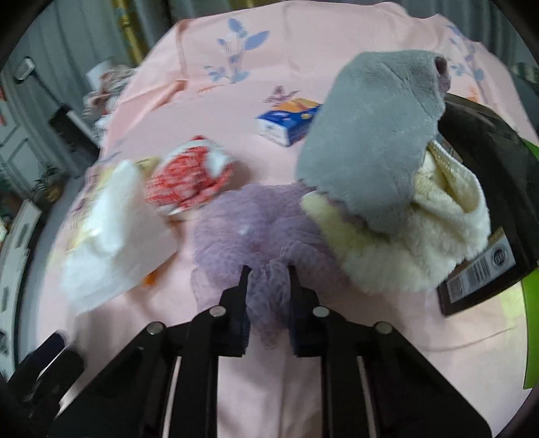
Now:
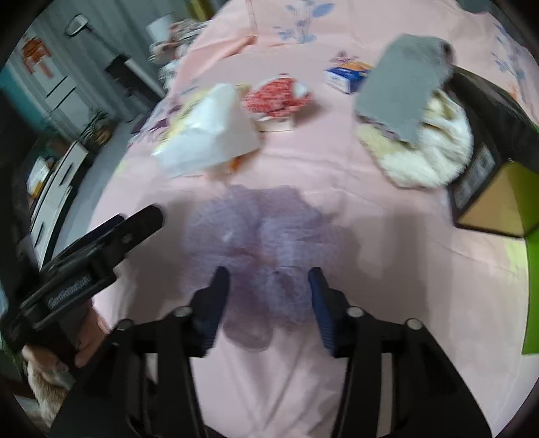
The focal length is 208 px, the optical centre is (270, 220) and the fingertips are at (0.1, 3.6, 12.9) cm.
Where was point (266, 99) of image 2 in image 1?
[172, 186]
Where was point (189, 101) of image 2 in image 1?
[98, 184]
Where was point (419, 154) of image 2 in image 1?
[400, 247]
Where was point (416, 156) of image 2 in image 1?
[396, 251]
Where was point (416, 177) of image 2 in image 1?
[395, 283]
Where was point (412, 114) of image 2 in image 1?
[394, 186]
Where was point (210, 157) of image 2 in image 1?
[112, 287]
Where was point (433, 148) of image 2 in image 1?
[423, 238]
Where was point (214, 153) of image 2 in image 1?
[116, 282]
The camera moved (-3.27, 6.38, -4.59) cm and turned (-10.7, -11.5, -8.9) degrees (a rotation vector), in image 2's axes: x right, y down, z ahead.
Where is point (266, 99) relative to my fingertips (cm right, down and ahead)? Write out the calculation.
Same point in image 1: (172, 186)
Lens distortion: too large to triangulate
Depth by eye ≈ 18.7 cm
Right of the camera ≈ -0.3 cm
Down from the camera ≈ -12.4 cm
From the fingertips = (right, down, depth) - fingertips = (-0.3, -12.4, 18.7) - (0.1, 3.6, 12.9) = (-0.4, -16.0, 5.8) cm
Would closing now pinch that exact spot? no
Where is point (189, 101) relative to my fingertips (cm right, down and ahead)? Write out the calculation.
Same point in image 1: (98, 184)
Lens distortion: too large to triangulate
Depth by eye ≈ 22.8 cm
Right of the camera ≈ -10.8 cm
Down from the camera ≈ -15.8 cm
From the fingertips = (right, down, depth) - fingertips = (-10.8, -15.8, 22.8) - (0.1, 3.6, 12.9) = (-10.9, -19.4, 9.9) cm
Would closing now pinch that exact spot? no
